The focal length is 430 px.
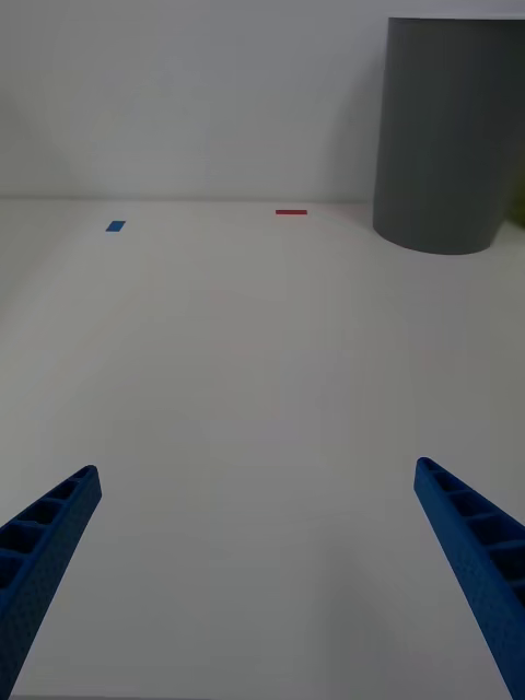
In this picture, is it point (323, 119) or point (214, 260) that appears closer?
point (214, 260)

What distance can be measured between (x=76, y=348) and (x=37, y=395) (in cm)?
5.9

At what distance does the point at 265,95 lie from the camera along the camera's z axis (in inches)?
22.11

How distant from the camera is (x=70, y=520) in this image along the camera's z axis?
0.398ft

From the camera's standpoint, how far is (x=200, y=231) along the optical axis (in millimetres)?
558

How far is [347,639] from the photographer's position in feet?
0.637

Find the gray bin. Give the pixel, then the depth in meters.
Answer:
(451, 135), 0.427 meters

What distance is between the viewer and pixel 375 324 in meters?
0.394

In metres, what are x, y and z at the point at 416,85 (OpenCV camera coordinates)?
(0.154, -0.264, 0.421)

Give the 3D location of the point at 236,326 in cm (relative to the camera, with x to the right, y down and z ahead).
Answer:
(-2.2, -2.3, 39.1)

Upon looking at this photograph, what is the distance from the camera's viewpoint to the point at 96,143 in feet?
1.974

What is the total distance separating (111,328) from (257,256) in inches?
7.74

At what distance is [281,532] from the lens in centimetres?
23.4

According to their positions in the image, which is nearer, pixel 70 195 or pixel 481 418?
pixel 481 418

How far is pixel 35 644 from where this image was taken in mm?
192

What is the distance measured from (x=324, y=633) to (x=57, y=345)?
299mm

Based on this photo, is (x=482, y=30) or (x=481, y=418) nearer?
(x=481, y=418)

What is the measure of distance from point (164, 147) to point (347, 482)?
0.537 m
